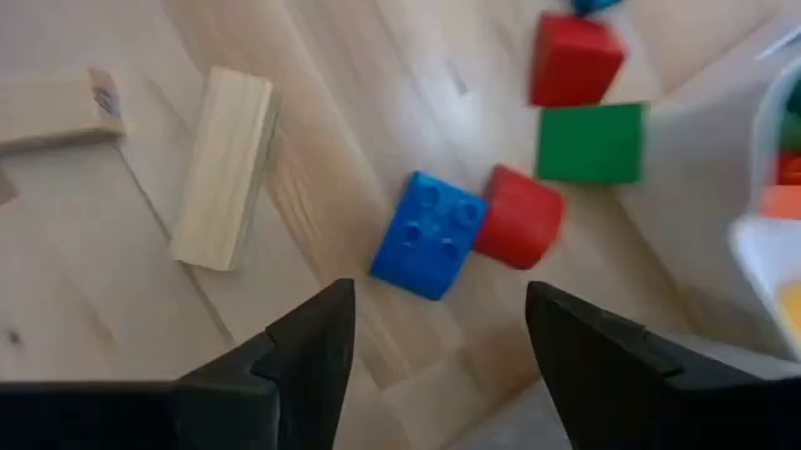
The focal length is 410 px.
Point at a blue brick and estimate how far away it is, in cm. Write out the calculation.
Position in the image: (434, 225)
Edges: (407, 289), (451, 187)
Size in pixels = √((451 − 407)² + (289 − 187)²) = 111 px
Actual size ≈ 4.4 cm
Depth = focal length × actual size ÷ size in pixels = 410 × 4.4 ÷ 111 = 16.3 cm
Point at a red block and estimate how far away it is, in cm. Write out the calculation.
Position in the image: (518, 233)
Edges: (501, 260), (534, 181)
Size in pixels = √((534 − 501)² + (260 − 181)²) = 86 px
Actual size ≈ 3.5 cm
Depth = focal length × actual size ÷ size in pixels = 410 × 3.5 ÷ 86 = 16.7 cm
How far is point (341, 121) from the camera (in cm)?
17.0
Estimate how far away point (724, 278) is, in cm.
14.0
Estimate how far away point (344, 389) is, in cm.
9.4
